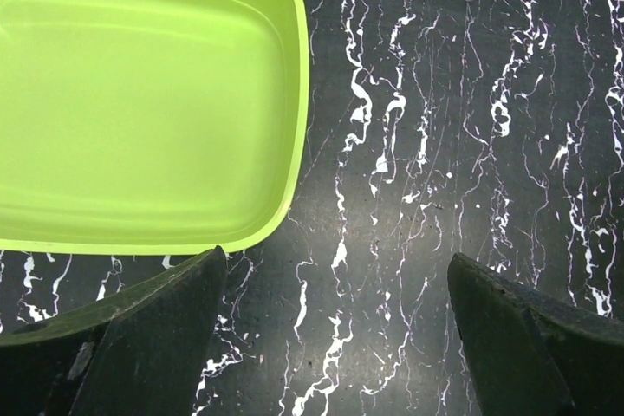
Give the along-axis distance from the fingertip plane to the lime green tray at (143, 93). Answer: That'd be 25.9 centimeters.
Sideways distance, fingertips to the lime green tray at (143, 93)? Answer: About 20.4 centimeters left.
